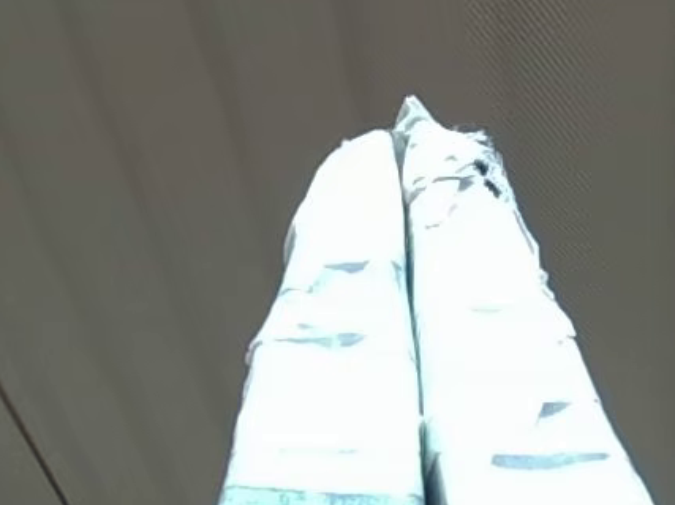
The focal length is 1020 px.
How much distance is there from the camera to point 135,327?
433 mm

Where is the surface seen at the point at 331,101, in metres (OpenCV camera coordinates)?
(-0.002, -0.049, 0.332)

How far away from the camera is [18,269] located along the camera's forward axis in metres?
0.428

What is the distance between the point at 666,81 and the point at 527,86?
0.040m

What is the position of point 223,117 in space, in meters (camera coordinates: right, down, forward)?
(-0.039, -0.046, 0.348)

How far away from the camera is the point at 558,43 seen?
0.976 ft

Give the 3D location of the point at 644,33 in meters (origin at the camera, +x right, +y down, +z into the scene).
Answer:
(0.087, -0.062, 0.289)

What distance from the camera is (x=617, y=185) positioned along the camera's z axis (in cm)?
32.4

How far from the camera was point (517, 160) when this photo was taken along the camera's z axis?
0.327 metres

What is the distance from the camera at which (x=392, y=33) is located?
0.309 meters

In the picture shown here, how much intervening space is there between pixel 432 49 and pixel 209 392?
0.205m

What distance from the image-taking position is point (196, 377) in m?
0.445

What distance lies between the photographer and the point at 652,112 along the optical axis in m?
0.304

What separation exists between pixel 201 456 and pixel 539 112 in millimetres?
252

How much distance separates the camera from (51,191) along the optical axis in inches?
15.46
